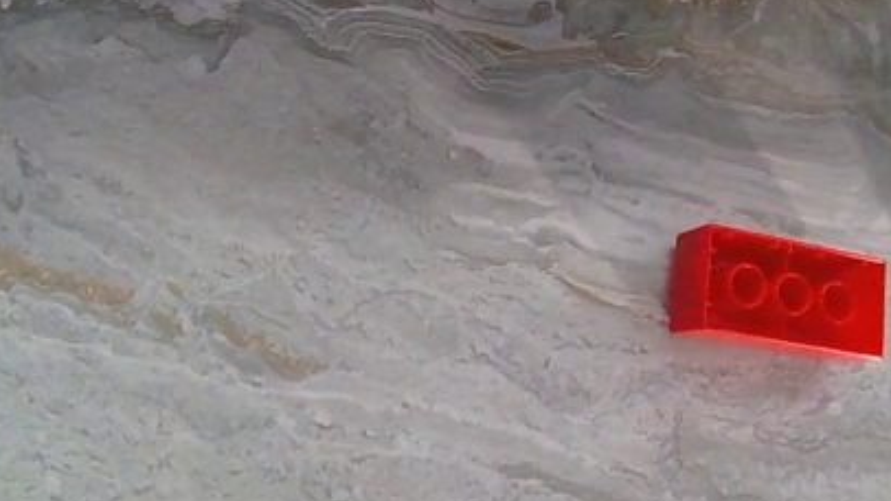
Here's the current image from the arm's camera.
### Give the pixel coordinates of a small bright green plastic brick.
Not in the image.

### Find the loose red brick. Give the pixel, then the depth in cm.
(780, 293), 25.9cm

